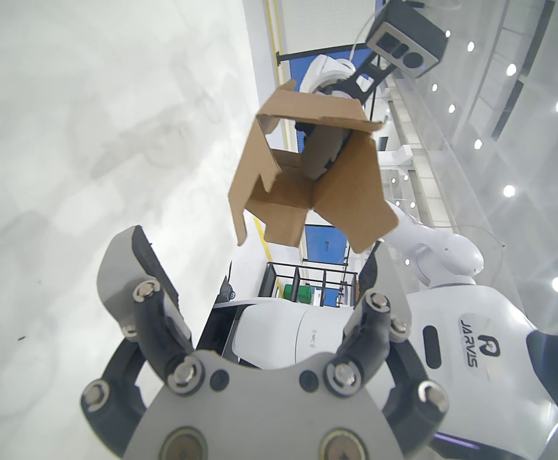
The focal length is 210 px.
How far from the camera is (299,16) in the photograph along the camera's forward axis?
7.126 feet

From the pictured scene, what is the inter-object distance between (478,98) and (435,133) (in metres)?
1.20

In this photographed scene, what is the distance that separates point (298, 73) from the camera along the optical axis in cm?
252.7

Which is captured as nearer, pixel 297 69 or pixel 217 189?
pixel 217 189

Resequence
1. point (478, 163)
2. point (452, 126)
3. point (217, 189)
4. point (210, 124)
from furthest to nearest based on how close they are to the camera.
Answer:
point (452, 126)
point (478, 163)
point (217, 189)
point (210, 124)

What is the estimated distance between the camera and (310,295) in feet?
10.06

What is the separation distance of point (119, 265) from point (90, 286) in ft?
0.50

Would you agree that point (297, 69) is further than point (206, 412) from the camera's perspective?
Yes

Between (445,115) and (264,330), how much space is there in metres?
6.24

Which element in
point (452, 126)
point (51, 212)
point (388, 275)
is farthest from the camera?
point (452, 126)

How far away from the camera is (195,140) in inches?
12.74

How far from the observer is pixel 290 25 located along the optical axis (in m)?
2.26

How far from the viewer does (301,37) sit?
2.31m

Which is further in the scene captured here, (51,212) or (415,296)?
(415,296)

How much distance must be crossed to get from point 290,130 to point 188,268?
3365 millimetres

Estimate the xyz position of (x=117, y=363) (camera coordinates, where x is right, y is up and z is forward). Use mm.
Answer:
(-56, -49, 74)

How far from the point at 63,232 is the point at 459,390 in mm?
518

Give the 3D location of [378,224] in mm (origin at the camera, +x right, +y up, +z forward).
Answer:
(71, 6, 131)

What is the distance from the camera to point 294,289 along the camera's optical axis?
2557 mm

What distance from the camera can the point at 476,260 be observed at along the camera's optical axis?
1.428 feet

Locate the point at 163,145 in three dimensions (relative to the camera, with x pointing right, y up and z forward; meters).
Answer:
(-0.132, 0.113, 0.262)

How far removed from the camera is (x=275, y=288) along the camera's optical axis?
2.96 m

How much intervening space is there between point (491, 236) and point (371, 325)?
510.5 cm
